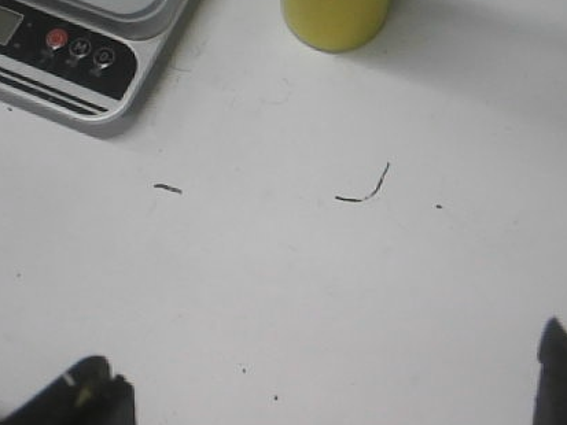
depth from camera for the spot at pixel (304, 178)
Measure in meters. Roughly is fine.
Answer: 0.37 meters
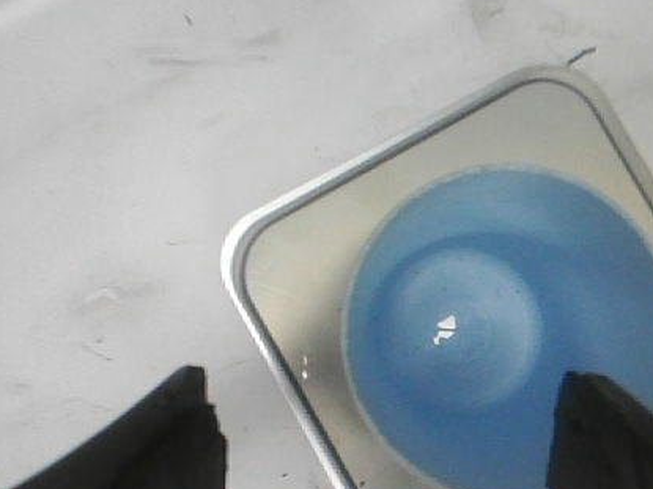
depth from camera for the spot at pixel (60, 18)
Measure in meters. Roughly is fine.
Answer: 0.30 meters
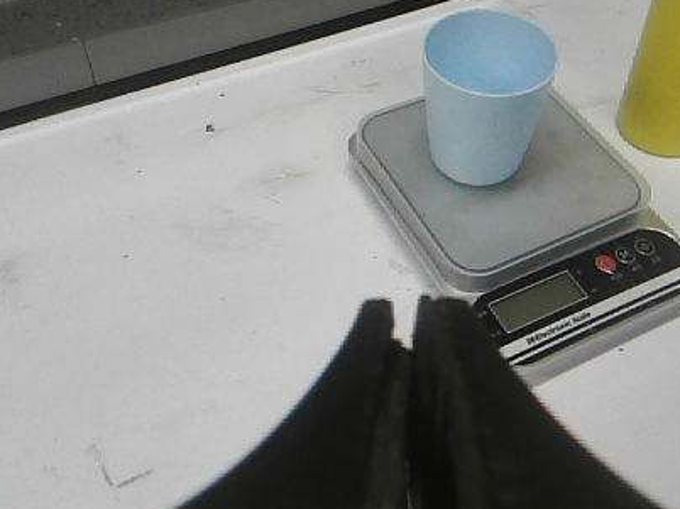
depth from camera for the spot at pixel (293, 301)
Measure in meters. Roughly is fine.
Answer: 0.49 meters
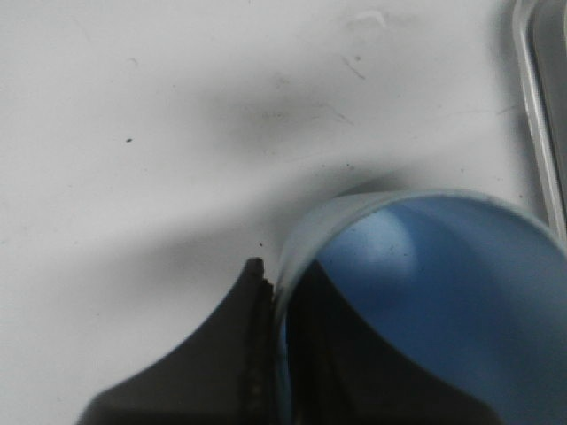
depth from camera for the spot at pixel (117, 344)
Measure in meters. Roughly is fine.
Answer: 0.18 meters
